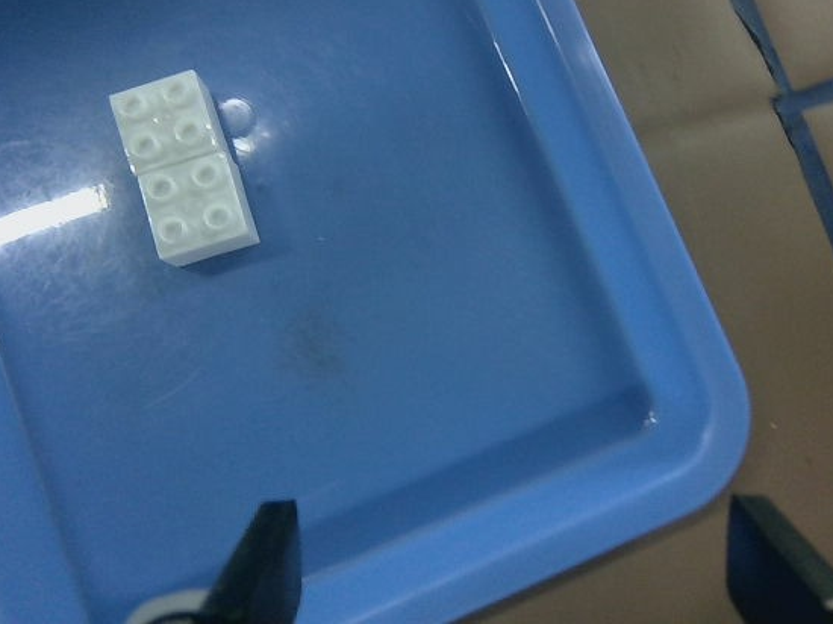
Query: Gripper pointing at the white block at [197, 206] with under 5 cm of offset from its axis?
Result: No.
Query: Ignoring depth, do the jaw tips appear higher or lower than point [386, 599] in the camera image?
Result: Higher.
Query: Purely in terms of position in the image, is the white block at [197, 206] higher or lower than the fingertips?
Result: Higher.
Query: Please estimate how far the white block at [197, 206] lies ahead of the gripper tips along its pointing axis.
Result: 3.7 in.
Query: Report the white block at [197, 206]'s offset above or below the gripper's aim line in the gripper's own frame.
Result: 2.7 in up.
